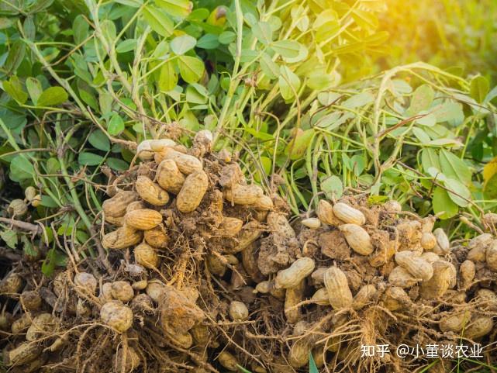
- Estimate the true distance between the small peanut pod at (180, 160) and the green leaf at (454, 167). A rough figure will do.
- 24 cm
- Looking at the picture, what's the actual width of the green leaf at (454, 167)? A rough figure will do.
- 2 cm
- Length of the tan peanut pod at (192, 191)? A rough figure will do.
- 3 cm
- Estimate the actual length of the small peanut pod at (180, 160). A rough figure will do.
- 3 cm
